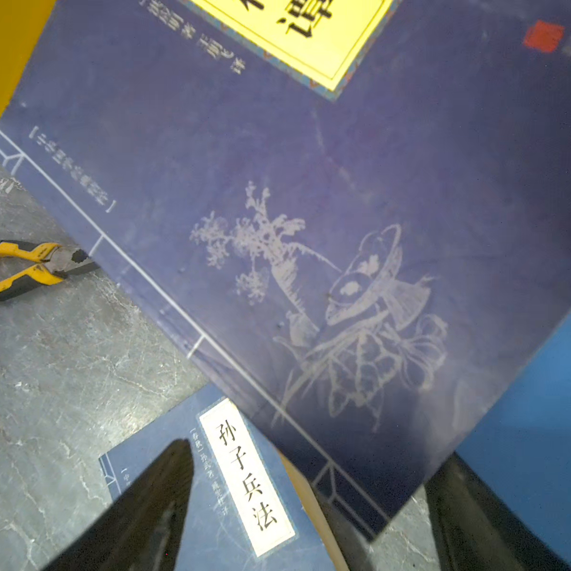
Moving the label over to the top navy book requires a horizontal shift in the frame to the right.
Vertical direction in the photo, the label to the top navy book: up.
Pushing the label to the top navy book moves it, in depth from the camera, closer
